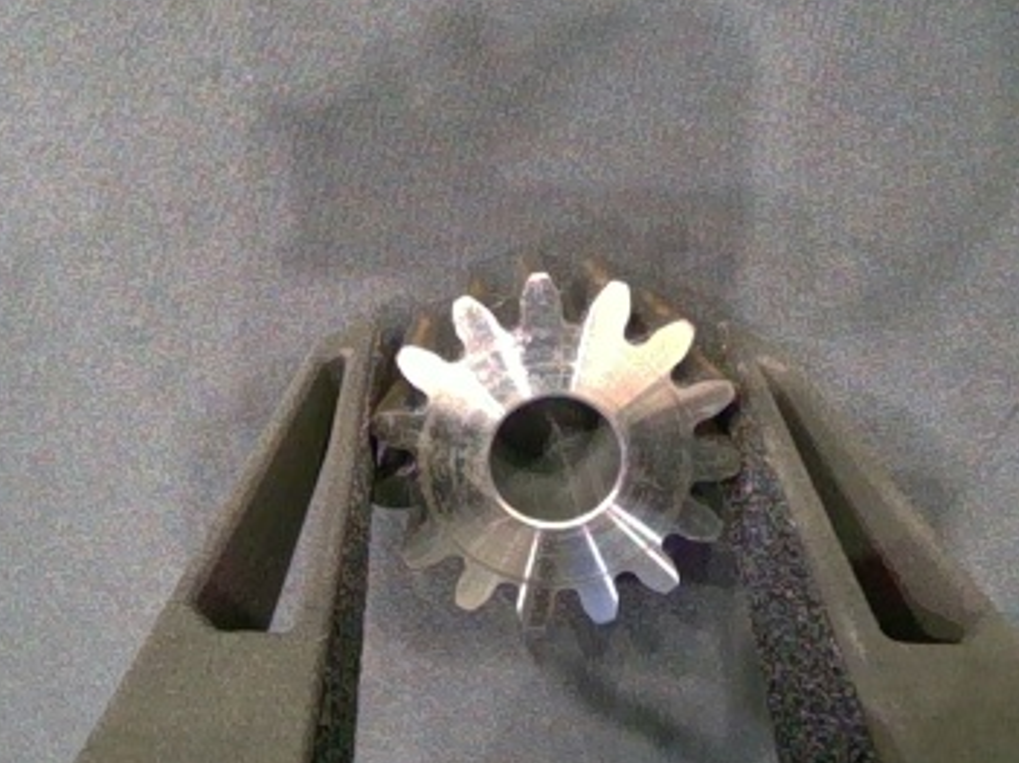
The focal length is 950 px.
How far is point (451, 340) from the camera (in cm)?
11.4
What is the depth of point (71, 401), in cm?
13.2
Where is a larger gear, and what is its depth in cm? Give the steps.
Location: (564, 456)
Opposite edges: (402, 448), (733, 448)
Size in pixels = 733 - 402 = 331 px
Actual size ≈ 4.0 cm
Distance from the camera = focal length × actual size / size in pixels = 950 × 4.0 / 331 = 11.5 cm
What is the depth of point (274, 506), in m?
0.095
